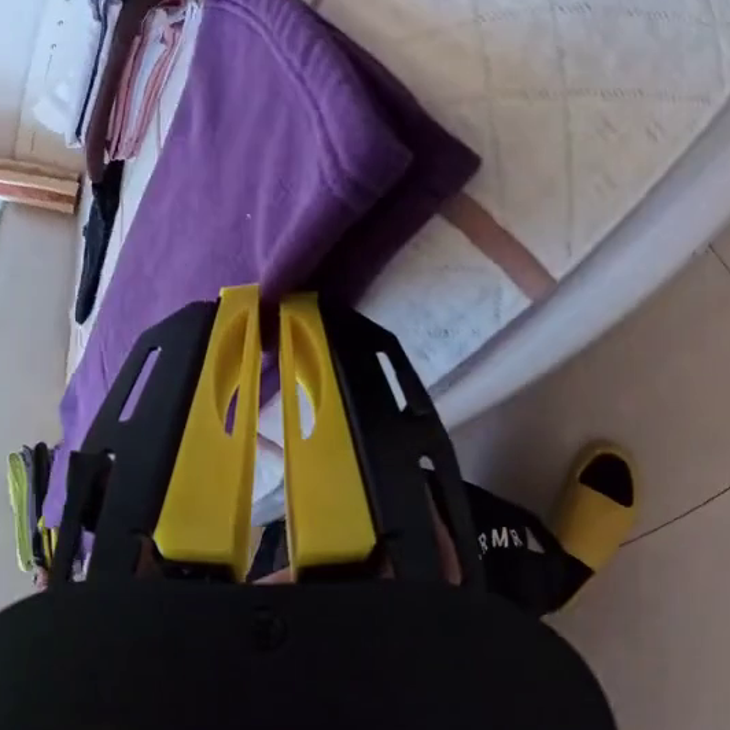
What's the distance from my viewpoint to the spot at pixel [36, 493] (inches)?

Depth: 26.5 inches.

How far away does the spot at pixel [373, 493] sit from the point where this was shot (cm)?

The spot at pixel [373, 493] sits about 7.0 centimeters away.

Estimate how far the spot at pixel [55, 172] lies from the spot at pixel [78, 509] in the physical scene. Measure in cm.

Just about 226.5 centimeters.

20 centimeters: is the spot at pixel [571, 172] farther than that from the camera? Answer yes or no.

no

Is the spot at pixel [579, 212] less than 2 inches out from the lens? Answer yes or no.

no

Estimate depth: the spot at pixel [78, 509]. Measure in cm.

5.5 centimeters, roughly.

